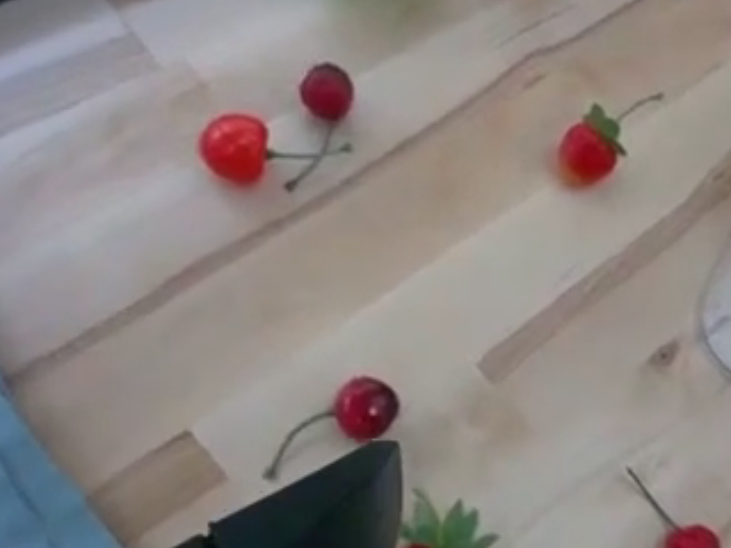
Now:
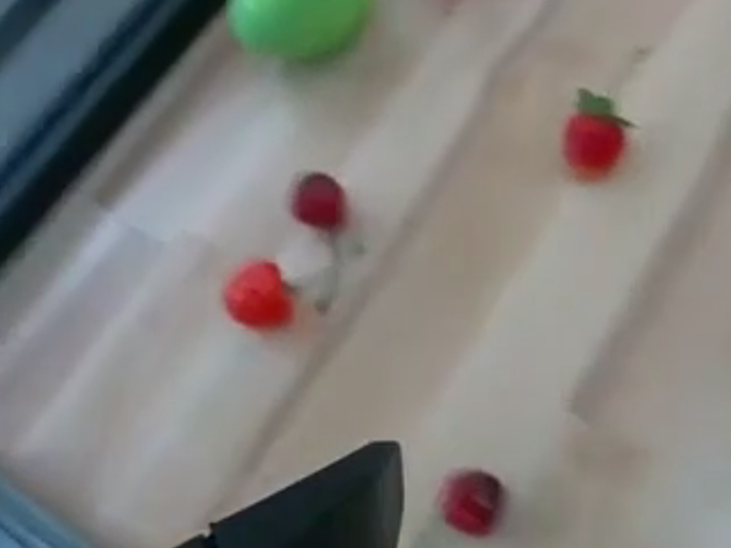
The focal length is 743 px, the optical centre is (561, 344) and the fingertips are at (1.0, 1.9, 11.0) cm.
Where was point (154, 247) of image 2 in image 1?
[147, 61]
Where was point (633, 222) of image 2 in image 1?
[592, 236]
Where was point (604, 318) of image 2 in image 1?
[537, 303]
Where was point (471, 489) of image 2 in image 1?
[371, 400]
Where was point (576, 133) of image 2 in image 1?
[578, 139]
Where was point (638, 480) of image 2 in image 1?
[515, 449]
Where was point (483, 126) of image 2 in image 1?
[496, 99]
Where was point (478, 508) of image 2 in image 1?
[371, 417]
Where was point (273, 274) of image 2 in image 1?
[261, 136]
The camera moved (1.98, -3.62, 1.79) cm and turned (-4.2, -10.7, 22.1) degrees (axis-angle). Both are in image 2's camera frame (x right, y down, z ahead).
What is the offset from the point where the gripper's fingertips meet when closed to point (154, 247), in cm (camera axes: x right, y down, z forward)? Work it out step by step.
Same point in image 1: (147, 61)
Lens distortion: small
Corrected for the turn = (147, 61) rotated by (4.2, 10.7, -22.1) degrees = (226, 168)
Shift in y = 168 - 247 = -79 px
Pixels from centre = 168 - 344 = -176 px
Depth = (focal length * move down - pixels from centre * move ahead) / shift = (743 * (-3.62) - (-176) * 1.79) / (-79) = (-2689.66 - (-315.04)) / (-79) = -2374.62 / (-79) = 30.1 cm
Right of the camera: about -16.7 cm
Down from the camera: about -4.0 cm
From the fingertips = (right, down, depth) - fingertips = (-16.7, -4.0, 30.1) - (1.0, 1.9, 11.0) = (-17.7, -5.9, 19.1) cm
Between the fingers? no
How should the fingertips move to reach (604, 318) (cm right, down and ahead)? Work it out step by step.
Same point in image 1: (537, 303)
Lens distortion: small
Corrected for the turn = (537, 303) rotated by (4.2, 10.7, -22.1) degrees = (649, 234)
Shift in y = 234 - 318 = -84 px
Pixels from centre = 234 - 344 = -110 px
Depth = (focal length * move down - pixels from centre * move ahead) / shift = (743 * (-3.62) - (-110) * 1.79) / (-84) = (-2689.66 - (-196.9)) / (-84) = -2492.76 / (-84) = 29.7 cm
Right of the camera = (x - centre x) * depth / focal length = (604 - 561) * 29.7 / 743 = 1.7 cm
Down from the camera = (y - centre y) * depth / focal length = (318 - 344) * 29.7 / 743 = -1.0 cm
From the fingertips = (right, down, depth) - fingertips = (1.7, -1.0, 29.7) - (1.0, 1.9, 11.0) = (0.7, -2.9, 18.7) cm
Between the fingers? no
